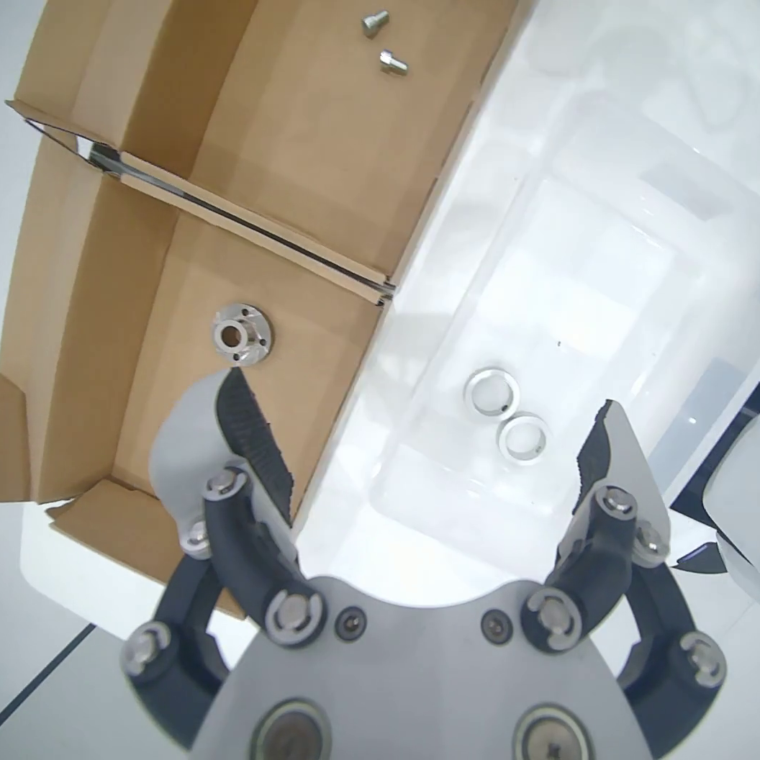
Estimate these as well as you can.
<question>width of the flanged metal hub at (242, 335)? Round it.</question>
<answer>About 0.05 meters.</answer>
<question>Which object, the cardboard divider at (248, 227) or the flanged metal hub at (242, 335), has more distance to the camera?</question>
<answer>The flanged metal hub.</answer>
